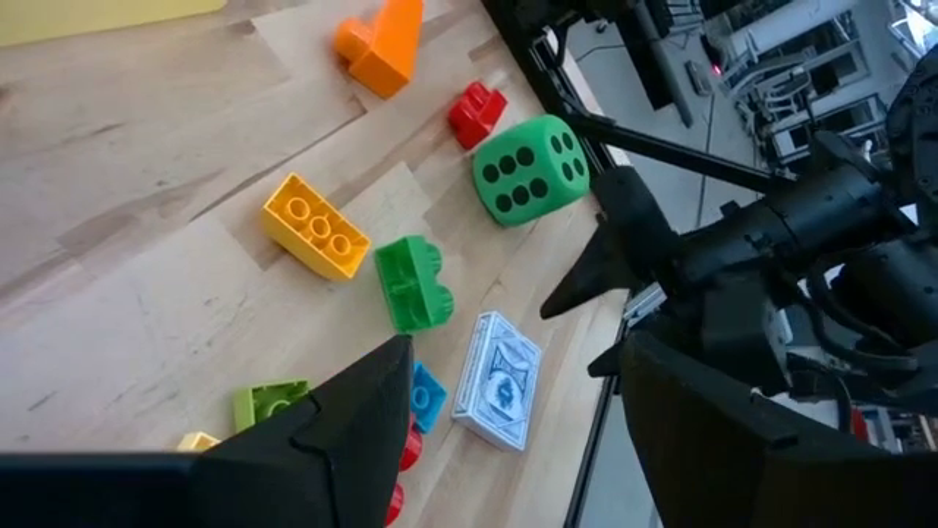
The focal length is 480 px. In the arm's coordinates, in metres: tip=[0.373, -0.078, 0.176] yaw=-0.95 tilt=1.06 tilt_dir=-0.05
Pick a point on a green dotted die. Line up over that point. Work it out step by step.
Green dotted die: pixel (531, 170)
Going straight down, the gripper lands at: (204, 413)
Error right in the picture ≈ 0.196 m
Error up in the picture ≈ 0.210 m
Picture right, in the arm's axes = (cos(yaw), sin(yaw)) = (cos(-0.95), sin(-0.95)) = (0.582, -0.813)
Picture up, in the arm's axes = (-sin(yaw), cos(yaw)) = (0.813, 0.582)
Move = error right * picture right + error up * picture up = 0.196 * (0.582, -0.813) + 0.210 * (0.813, 0.582) = (0.285, -0.037) m
Goal = tip + move = (0.373, -0.078) + (0.285, -0.037) = (0.658, -0.115) m
Length of the move = sqrt(0.285^2 + (-0.037)^2) = 0.287 m
Lined up before moving (within 0.02 m)? 0.287 >= 0.02, so no
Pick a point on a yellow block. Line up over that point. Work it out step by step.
Yellow block: pixel (314, 228)
Going straight down, the gripper lands at: (204, 413)
Error right in the picture ≈ 0.034 m
Error up in the picture ≈ 0.110 m
Picture right, in the arm's axes = (cos(yaw), sin(yaw)) = (cos(-0.95), sin(-0.95)) = (0.582, -0.813)
Picture up, in the arm's axes = (-sin(yaw), cos(yaw)) = (0.813, 0.582)
Move = error right * picture right + error up * picture up = 0.034 * (0.582, -0.813) + 0.110 * (0.813, 0.582) = (0.109, 0.036) m
Goal = tip + move = (0.373, -0.078) + (0.109, 0.036) = (0.482, -0.042) m
Length of the move = sqrt(0.109^2 + 0.036^2) = 0.115 m
Lined up before moving (within 0.02 m)? 0.115 >= 0.02, so no
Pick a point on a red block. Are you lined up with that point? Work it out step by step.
Red block: pixel (477, 112)
Going straight down, the gripper lands at: (204, 413)
Error right in the picture ≈ 0.165 m
Error up in the picture ≈ 0.274 m
Picture right, in the arm's axes = (cos(yaw), sin(yaw)) = (cos(-0.95), sin(-0.95)) = (0.582, -0.813)
Picture up, in the arm's axes = (-sin(yaw), cos(yaw)) = (0.813, 0.582)
Move = error right * picture right + error up * picture up = 0.165 * (0.582, -0.813) + 0.274 * (0.813, 0.582) = (0.319, 0.025) m
Goal = tip + move = (0.373, -0.078) + (0.319, 0.025) = (0.692, -0.053) m
Length of the move = sqrt(0.319^2 + 0.025^2) = 0.320 m
Lined up (within 0.02 m)? 0.320 >= 0.02, so no
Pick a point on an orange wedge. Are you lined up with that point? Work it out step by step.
Orange wedge: pixel (380, 35)
Going straight down, the gripper lands at: (204, 413)
Error right in the picture ≈ 0.053 m
Error up in the picture ≈ 0.270 m
Picture right, in the arm's axes = (cos(yaw), sin(yaw)) = (cos(-0.95), sin(-0.95)) = (0.582, -0.813)
Picture up, in the arm's axes = (-sin(yaw), cos(yaw)) = (0.813, 0.582)
Move = error right * picture right + error up * picture up = 0.053 * (0.582, -0.813) + 0.270 * (0.813, 0.582) = (0.250, 0.114) m
Goal = tip + move = (0.373, -0.078) + (0.250, 0.114) = (0.623, 0.036) m
Length of the move = sqrt(0.250^2 + 0.114^2) = 0.275 m
Lined up (within 0.02 m)? 0.275 >= 0.02, so no
